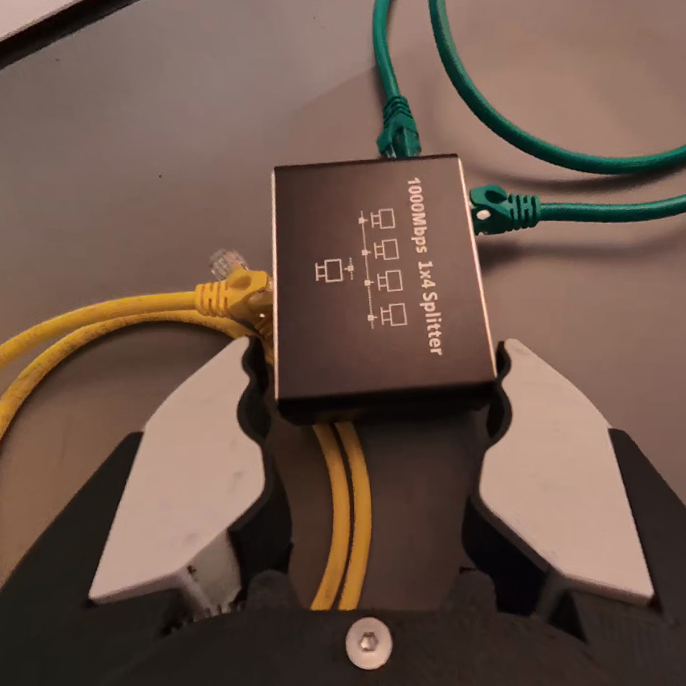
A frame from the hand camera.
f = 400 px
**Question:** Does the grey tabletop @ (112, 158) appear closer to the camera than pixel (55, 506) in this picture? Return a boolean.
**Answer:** False

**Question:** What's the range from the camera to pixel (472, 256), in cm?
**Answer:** Maybe 11.6cm.

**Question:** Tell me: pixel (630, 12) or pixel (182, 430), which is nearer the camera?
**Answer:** pixel (182, 430)

